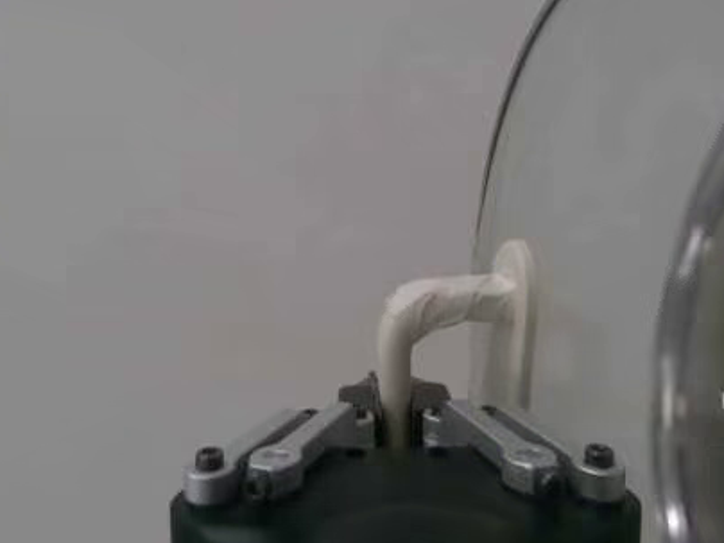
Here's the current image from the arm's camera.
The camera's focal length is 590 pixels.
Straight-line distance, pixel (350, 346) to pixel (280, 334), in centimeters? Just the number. 6.1
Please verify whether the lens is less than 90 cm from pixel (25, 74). yes
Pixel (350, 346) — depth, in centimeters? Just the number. 50.8
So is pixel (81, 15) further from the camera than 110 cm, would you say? no
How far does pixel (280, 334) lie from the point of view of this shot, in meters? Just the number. 0.509
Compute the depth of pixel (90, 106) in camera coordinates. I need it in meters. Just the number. 0.512
